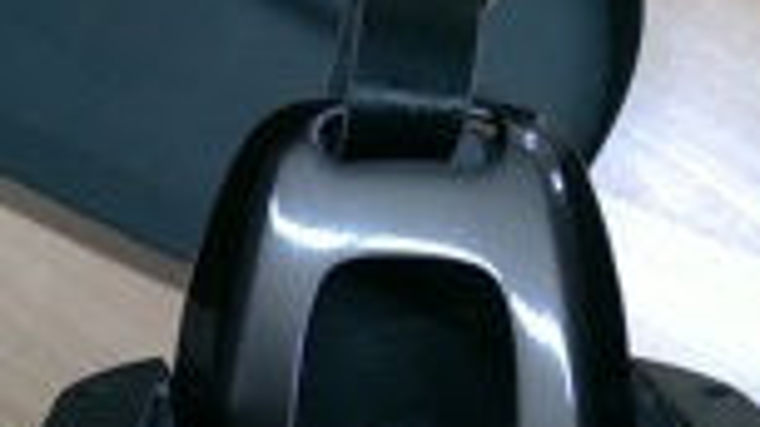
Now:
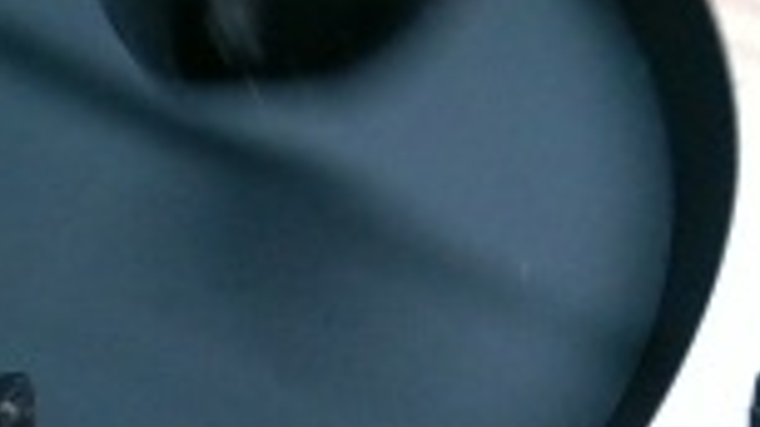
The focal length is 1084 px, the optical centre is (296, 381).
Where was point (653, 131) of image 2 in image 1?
[602, 11]
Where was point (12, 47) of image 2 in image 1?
out of view
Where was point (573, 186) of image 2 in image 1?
[547, 46]
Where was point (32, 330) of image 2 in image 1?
[190, 124]
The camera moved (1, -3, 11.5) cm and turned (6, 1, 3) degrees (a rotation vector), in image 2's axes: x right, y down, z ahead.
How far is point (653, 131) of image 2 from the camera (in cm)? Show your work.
Match in image 1: (602, 11)
Lens distortion: small
Corrected for the turn = (602, 11) rotated by (-6, -1, -3) degrees = (557, 121)
Disparity in x = 557 - 653 = -96 px
Pixels from centre = 557 - 296 = 261 px
Depth = (focal length · move right - pixels from centre · move ahead) / disparity = (1084 · 1 - 261 · 11.5) / (-96) = (1084 - 3001.5) / (-96) = -1917.5 / (-96) = 20.0 cm
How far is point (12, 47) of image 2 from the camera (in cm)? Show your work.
Match in image 1: out of view, so can't triangulate
Depth ≈ 20.6 cm
